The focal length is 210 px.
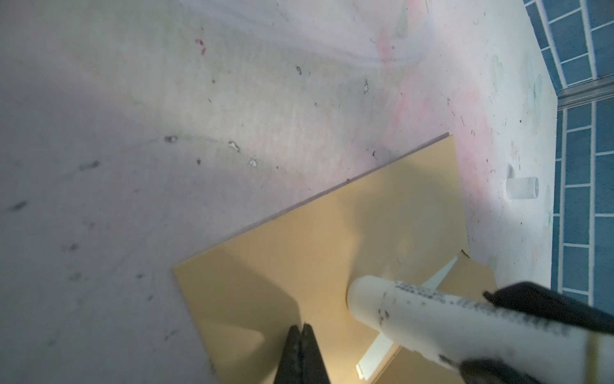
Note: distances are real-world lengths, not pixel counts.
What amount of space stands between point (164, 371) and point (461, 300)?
10.9 cm

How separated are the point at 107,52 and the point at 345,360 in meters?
0.155

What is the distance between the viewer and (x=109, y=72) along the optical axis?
0.064 m

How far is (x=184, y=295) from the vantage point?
0.075m

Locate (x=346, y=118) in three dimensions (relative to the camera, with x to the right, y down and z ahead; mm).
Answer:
(26, -47, 117)

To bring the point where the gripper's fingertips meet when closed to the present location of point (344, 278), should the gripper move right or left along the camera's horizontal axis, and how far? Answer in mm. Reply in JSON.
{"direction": "right", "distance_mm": 26}

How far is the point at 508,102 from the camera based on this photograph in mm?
279

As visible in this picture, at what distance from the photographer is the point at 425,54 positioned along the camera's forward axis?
0.537ft

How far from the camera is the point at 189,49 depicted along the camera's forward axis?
7.5 cm

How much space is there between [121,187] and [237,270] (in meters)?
0.046

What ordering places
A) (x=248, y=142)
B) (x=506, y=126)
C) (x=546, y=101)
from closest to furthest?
1. (x=248, y=142)
2. (x=506, y=126)
3. (x=546, y=101)

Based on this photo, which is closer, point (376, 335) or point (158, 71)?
point (158, 71)

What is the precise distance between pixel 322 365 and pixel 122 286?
0.067 m

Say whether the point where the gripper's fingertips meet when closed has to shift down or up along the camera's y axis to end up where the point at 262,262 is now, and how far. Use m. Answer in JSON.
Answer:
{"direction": "up", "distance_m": 0.031}

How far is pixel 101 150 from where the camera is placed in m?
0.063

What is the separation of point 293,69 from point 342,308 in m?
0.114

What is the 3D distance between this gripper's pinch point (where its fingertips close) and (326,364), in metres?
0.032

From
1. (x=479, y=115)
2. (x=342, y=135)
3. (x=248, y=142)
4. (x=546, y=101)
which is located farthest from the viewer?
(x=546, y=101)

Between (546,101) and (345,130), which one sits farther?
(546,101)

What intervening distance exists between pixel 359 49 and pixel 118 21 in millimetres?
111

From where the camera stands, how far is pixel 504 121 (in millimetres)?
270

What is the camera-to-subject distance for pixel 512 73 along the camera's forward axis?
285 millimetres

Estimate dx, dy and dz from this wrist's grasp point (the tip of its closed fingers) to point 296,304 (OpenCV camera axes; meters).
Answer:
(0.000, -0.011, 0.005)

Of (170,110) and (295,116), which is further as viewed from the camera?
(295,116)

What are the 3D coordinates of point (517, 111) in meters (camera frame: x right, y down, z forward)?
(0.304, -0.129, 0.299)

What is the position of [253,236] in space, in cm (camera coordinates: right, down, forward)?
(-1.9, 1.0, 8.8)

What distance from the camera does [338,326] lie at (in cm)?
11.4
